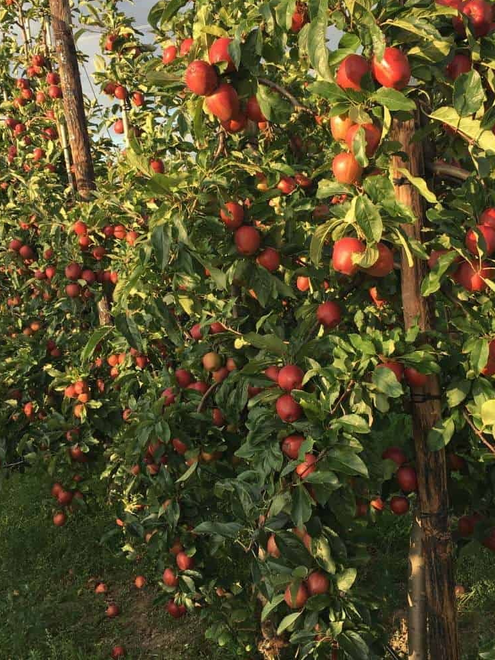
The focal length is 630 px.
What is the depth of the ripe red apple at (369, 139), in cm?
144.5
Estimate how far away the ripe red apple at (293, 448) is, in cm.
166.9
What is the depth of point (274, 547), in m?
1.755
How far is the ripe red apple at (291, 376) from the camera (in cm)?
171.2
